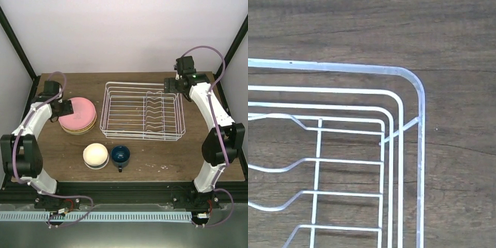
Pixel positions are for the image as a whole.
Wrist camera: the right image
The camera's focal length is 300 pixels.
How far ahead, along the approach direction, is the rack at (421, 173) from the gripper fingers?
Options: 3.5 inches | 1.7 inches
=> 3.5 inches
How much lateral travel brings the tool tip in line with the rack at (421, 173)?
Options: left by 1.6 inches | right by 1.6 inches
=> right by 1.6 inches
